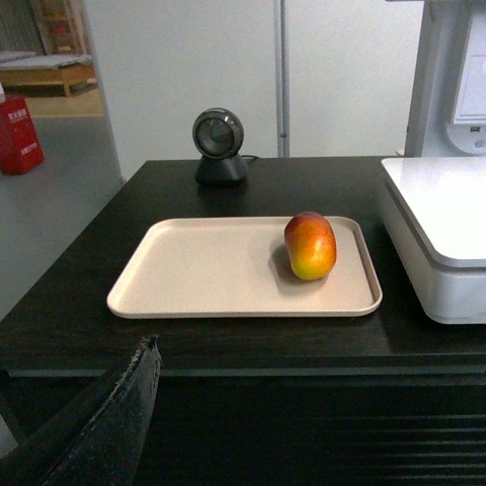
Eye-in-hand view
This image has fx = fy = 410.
How much more forward travel do the fingers need to be level with the beige tray, in cm?
35.9 cm.
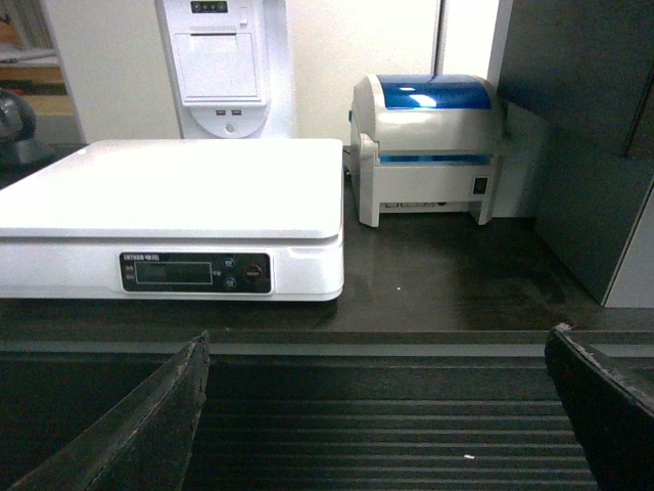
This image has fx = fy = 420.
How much more forward travel do the fingers need to be level with the scale, in cm?
23.2 cm.
